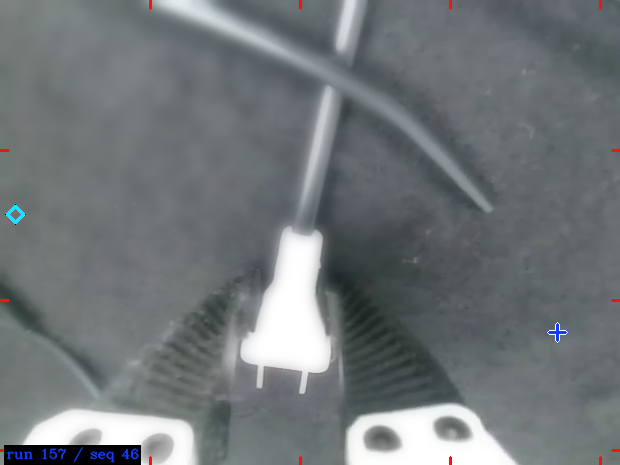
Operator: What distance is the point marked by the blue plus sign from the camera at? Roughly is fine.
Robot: Maybe 12 centimeters.
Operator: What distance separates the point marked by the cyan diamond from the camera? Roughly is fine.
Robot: 11 centimeters from the camera.
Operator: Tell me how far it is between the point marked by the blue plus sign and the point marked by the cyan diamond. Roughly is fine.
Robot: Around 14 centimeters.
